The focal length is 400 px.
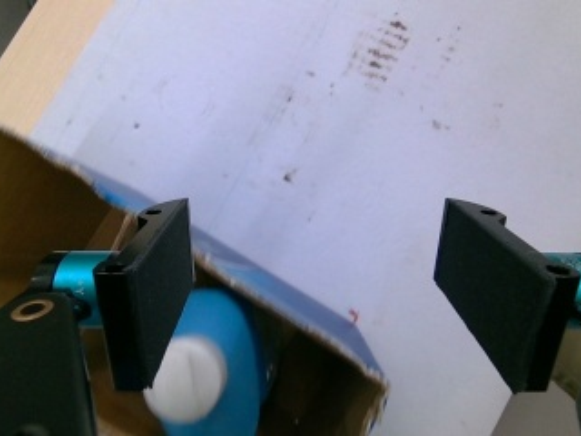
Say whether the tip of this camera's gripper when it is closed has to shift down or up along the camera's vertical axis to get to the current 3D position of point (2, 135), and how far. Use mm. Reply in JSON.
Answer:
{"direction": "up", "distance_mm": 54}

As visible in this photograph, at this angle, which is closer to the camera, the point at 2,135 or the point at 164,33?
the point at 2,135

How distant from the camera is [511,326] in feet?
0.264

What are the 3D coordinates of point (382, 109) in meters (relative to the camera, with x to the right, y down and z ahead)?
(0.084, -0.100, 0.365)

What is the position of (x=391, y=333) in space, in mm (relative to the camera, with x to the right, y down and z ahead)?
(87, 99, 341)

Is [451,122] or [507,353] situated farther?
[451,122]

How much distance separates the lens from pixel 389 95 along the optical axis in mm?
366

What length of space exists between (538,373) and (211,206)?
0.312m

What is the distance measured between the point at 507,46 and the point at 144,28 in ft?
1.139

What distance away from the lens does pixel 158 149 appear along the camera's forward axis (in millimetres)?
370

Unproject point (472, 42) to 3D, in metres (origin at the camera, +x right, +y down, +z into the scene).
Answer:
(0.170, -0.163, 0.369)

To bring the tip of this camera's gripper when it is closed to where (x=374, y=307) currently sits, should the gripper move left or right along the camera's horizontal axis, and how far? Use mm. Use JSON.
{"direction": "right", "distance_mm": 66}

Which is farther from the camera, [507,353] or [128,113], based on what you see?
[128,113]

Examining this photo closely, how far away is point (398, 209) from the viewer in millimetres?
353

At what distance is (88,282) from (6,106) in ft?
1.401

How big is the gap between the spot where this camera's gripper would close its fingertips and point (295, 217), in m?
0.243

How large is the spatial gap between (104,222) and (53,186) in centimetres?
8.7

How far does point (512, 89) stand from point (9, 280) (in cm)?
43.9

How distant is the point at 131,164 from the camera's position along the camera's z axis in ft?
1.214

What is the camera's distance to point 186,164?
0.367m

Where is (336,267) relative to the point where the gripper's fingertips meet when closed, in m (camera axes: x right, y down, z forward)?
(0.034, 0.037, 0.236)

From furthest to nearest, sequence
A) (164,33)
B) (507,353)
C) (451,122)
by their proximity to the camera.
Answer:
1. (164,33)
2. (451,122)
3. (507,353)

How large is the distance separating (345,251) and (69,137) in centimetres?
28.6

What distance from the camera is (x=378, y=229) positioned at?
0.352 meters

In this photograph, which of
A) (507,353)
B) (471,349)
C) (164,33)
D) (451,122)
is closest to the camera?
(507,353)

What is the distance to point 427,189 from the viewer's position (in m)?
0.354

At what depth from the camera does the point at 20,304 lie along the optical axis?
6.7 cm
